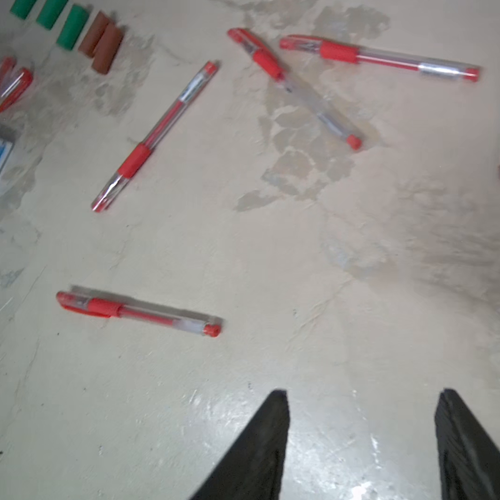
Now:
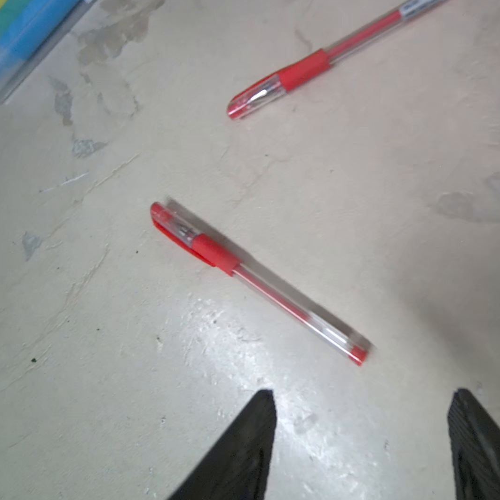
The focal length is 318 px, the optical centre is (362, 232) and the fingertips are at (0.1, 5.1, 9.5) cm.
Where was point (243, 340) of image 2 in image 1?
[141, 360]
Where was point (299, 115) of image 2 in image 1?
[141, 190]
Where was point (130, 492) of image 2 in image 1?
out of view
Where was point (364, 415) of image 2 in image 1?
[230, 371]
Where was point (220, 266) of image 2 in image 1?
[113, 314]
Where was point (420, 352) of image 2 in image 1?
[253, 308]
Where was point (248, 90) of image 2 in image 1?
[103, 189]
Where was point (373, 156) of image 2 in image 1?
[192, 194]
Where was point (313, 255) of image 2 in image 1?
[171, 277]
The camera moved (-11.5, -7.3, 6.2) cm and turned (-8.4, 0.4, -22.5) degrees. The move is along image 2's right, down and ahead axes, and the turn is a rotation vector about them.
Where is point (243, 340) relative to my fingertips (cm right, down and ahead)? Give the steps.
Match in image 1: (141, 360)
Lens distortion: small
Corrected for the turn = (141, 360) rotated by (8.4, -0.4, 22.5) degrees = (121, 219)
Disparity in x = 121 - 243 = -122 px
Pixels from centre = 121 - 362 = -241 px
Depth = (focal length · move right - pixels from centre · move ahead) / disparity = (318 · (-11.5) - (-241) · 6.2) / (-122) = (-3657 - (-1494.2)) / (-122) = -2162.8 / (-122) = 17.7 cm
Right of the camera ≈ -6.7 cm
Down from the camera ≈ 5.7 cm
From the fingertips = (right, down, depth) - fingertips = (-6.7, 5.7, 17.7) - (0.1, 5.1, 9.5) = (-6.8, 0.6, 8.2) cm
Between the fingers? no
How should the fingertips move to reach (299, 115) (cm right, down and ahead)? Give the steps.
Match in image 1: (141, 190)
Lens distortion: small
Corrected for the turn = (141, 190) rotated by (8.4, -0.4, 22.5) degrees = (170, 54)
Disparity in x = 170 - 299 = -129 px
Pixels from centre = 170 - 362 = -192 px
Depth = (focal length · move right - pixels from centre · move ahead) / disparity = (318 · (-11.5) - (-192) · 6.2) / (-129) = (-3657 - (-1190.4)) / (-129) = -2466.6 / (-129) = 19.1 cm
Right of the camera ≈ -3.8 cm
Down from the camera ≈ -6.5 cm
From the fingertips = (right, down, depth) - fingertips = (-3.8, -6.5, 19.1) - (0.1, 5.1, 9.5) = (-3.9, -11.6, 9.6) cm
Between the fingers? no
